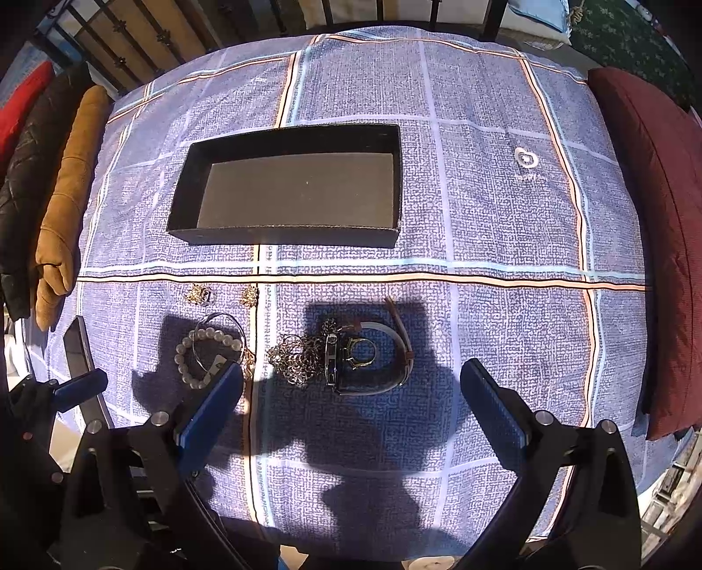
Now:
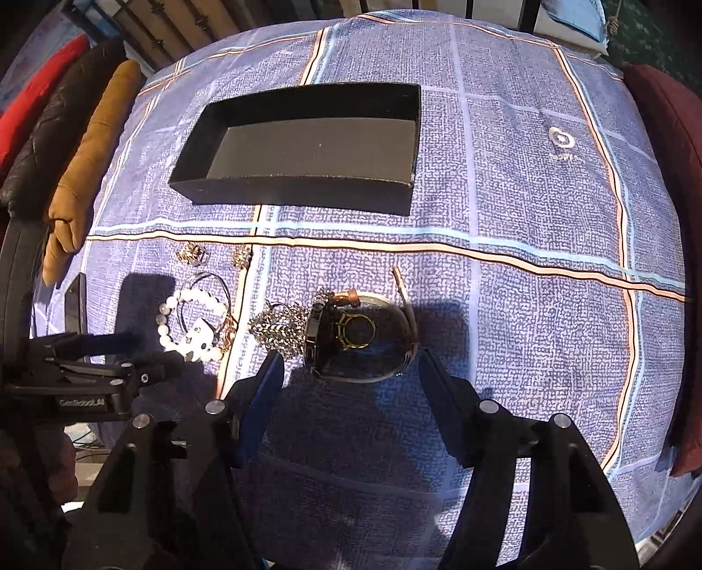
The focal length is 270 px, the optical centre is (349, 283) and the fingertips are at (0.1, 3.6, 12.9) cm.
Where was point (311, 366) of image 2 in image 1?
[331, 385]
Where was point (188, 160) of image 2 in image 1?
[181, 206]
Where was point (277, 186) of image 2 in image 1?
[277, 233]
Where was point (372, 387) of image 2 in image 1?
[379, 396]
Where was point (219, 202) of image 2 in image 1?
[216, 243]
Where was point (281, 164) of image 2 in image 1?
[273, 208]
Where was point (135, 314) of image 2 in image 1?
[150, 355]
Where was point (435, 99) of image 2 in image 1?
[409, 129]
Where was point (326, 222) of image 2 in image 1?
[322, 259]
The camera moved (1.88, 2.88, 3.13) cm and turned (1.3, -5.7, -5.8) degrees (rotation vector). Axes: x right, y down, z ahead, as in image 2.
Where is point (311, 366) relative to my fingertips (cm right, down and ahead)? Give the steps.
Same point in image 1: (331, 385)
Lens distortion: small
Without the rotation = (331, 385) rotated by (-1.3, 5.7, 5.8) degrees = (347, 391)
Shift in x = 347 - 311 = 36 px
Pixels from centre = 347 - 349 = -2 px
Depth = (focal length * move right - pixels from centre * move ahead) / shift = (270 * 1.88 - (-2) * 3.13) / 36 = (507.6 - (-6.26)) / 36 = 513.86 / 36 = 14.3 cm
Right of the camera ~ -2.1 cm
Down from the camera ~ 4.6 cm
From the fingertips = (right, down, depth) - fingertips = (-2.1, 4.6, 14.3) - (0.1, 3.6, 12.9) = (-2.2, 1.0, 1.4) cm
Would closing now pinch that exact spot? maybe
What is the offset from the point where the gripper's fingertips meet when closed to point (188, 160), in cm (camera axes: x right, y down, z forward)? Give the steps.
Same point in image 1: (181, 206)
Lens distortion: too large to triangulate
Depth ~ 19.7 cm
Right of the camera ~ -14.8 cm
Down from the camera ~ -11.3 cm
From the fingertips = (right, down, depth) - fingertips = (-14.8, -11.3, 19.7) - (0.1, 3.6, 12.9) = (-14.9, -14.9, 6.8) cm
Would closing now pinch that exact spot? no
